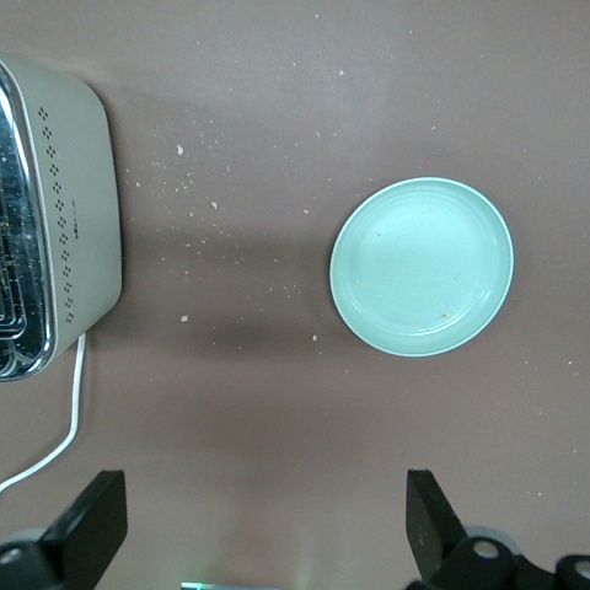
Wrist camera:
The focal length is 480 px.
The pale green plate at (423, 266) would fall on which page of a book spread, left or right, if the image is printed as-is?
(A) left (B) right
B
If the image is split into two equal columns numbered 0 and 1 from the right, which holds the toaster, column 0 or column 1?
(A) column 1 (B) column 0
A
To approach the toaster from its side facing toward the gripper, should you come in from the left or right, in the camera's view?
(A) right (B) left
A
